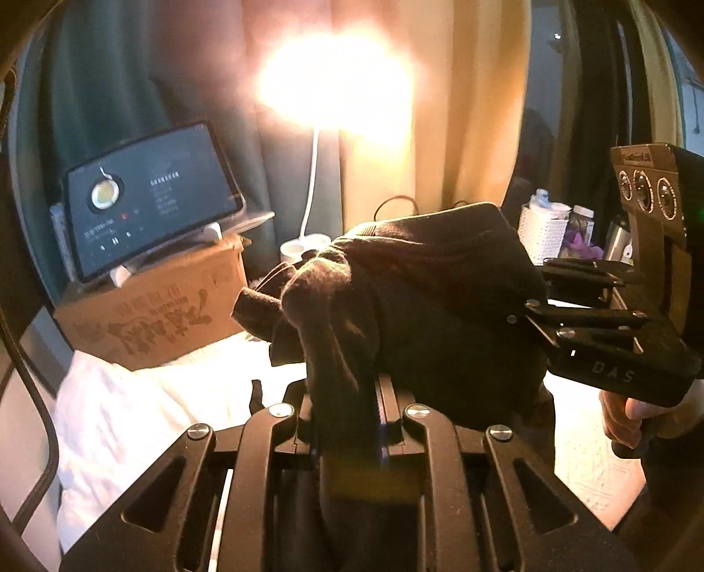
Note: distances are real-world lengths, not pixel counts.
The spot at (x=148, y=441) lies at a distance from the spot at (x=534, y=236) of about 29.9 inches.
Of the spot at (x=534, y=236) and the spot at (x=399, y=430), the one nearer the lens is the spot at (x=399, y=430).
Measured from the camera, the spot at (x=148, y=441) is 6.5 inches away.
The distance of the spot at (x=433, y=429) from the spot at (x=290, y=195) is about 15.8 inches.
